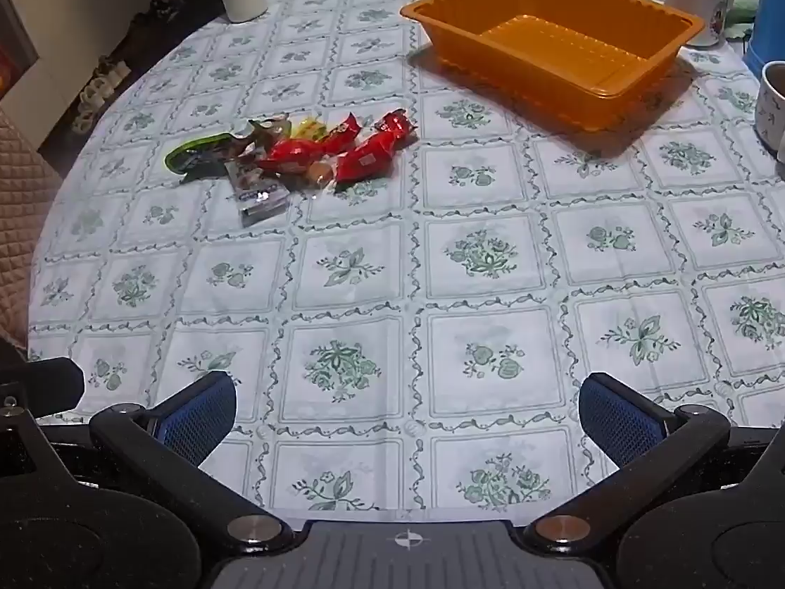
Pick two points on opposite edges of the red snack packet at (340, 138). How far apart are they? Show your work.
Real size: about 4.3 cm
Edge pixels: (323, 153), (358, 123)
Size in the image = sqrt((358 - 323)^2 + (153 - 123)^2) = 46 px
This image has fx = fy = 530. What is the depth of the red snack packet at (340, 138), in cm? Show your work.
Depth = focal length * real size / size in the image = 530 * 4.3 / 46 = 49.5 cm
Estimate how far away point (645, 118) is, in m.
0.467
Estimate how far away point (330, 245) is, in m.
0.421
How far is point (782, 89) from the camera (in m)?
0.415
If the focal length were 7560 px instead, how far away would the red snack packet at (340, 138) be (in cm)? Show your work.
Depth = focal length * real size / size in the image = 7560 * 4.3 / 46 = 706.7 cm
